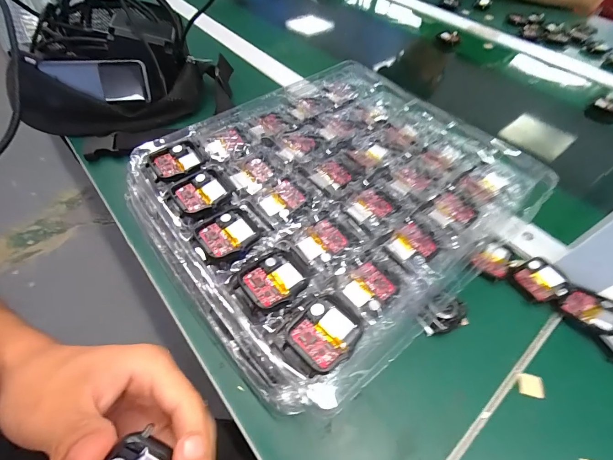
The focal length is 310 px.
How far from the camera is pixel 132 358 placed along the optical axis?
0.603 ft

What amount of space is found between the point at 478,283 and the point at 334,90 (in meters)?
0.261

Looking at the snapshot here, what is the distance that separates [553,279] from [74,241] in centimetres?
135.8

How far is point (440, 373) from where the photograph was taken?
247 mm

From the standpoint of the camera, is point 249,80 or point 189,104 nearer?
point 189,104

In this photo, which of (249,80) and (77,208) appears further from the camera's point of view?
(77,208)

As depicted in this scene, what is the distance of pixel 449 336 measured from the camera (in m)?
0.263

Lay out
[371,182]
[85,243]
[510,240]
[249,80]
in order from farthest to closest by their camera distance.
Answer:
1. [85,243]
2. [249,80]
3. [510,240]
4. [371,182]

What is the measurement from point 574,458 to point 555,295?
124mm

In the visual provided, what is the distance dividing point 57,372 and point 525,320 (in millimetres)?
351

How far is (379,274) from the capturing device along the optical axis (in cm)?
23.5

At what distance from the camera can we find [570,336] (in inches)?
10.45

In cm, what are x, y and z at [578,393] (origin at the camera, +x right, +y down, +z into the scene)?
(21.3, 12.7, 24.1)

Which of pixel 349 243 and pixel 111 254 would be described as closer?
pixel 349 243

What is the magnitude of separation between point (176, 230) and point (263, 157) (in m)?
0.105

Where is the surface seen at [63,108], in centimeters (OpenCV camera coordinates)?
(-30.7, -15.4, 38.9)

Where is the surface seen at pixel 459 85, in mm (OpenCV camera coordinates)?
(571, -538, 1145)

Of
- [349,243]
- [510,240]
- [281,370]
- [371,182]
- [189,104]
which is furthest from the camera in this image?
[189,104]

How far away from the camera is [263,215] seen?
254mm

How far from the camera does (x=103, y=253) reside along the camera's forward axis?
3.731 ft

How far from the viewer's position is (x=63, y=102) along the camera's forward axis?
38.7 cm

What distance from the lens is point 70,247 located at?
111.4cm

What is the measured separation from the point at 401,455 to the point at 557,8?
1.084 m
